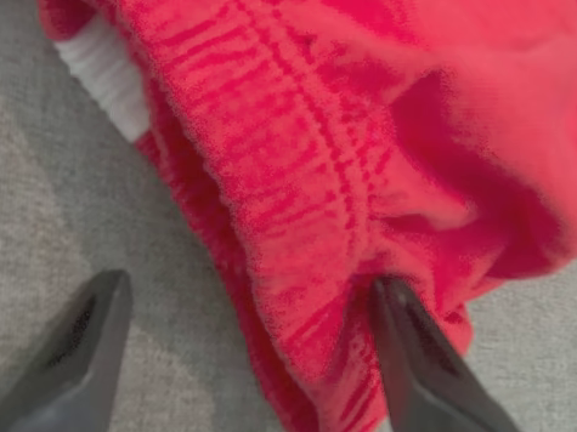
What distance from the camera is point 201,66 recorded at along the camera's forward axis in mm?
78

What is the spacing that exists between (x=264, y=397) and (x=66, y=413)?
5.0 centimetres

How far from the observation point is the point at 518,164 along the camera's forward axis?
102mm

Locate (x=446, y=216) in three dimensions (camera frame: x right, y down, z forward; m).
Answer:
(0.026, 0.000, 0.103)

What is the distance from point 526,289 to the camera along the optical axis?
0.584ft

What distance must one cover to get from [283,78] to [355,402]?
59mm

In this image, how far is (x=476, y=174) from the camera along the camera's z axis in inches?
4.01

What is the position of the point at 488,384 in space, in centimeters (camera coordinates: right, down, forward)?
(5.2, 4.4, 15.9)

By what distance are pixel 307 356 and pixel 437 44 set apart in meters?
0.05

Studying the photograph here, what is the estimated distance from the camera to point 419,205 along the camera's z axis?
98 mm

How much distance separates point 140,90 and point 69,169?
0.02 meters

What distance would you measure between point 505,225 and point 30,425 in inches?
3.46

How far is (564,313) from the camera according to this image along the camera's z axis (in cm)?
18.9

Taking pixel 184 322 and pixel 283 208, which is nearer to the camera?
pixel 283 208

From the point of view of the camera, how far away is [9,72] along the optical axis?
0.305 ft

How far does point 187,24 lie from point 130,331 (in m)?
0.05

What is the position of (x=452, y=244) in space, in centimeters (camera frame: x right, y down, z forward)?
(3.0, 0.5, 11.3)

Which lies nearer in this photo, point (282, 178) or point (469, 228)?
point (282, 178)

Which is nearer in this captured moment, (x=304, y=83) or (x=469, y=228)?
(x=304, y=83)

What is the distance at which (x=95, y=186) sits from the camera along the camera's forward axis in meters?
0.10

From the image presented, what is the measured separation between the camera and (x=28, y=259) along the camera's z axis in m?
0.09
